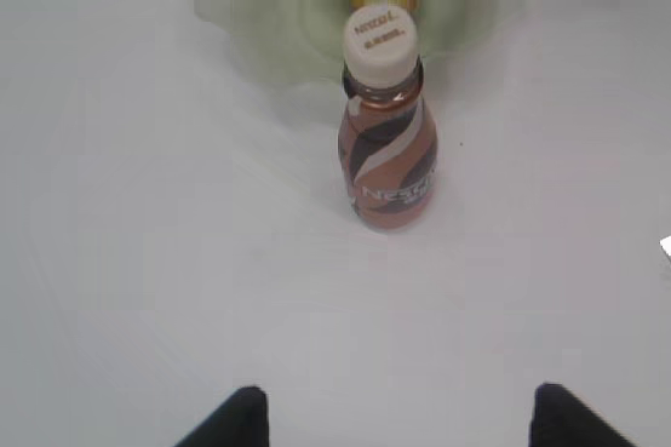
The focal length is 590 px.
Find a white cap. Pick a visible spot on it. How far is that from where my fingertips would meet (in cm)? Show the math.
Where the fingertips would meet: at (399, 428), depth ≈ 12.0 cm
White cap: at (380, 33), depth ≈ 25.2 cm
Forward = object depth - fingertip depth = 25.2 - 12.0 = 13.2 cm
Right of the fingertips ≈ -0.5 cm
Down from the fingertips ≈ -13.2 cm
Total distance = √(forward² + right² + down²) = √(13.2² + (-0.5)² + (-13.2)²) = 18.7 cm
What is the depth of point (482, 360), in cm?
37.7
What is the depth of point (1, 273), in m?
0.406
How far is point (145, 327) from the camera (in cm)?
39.1
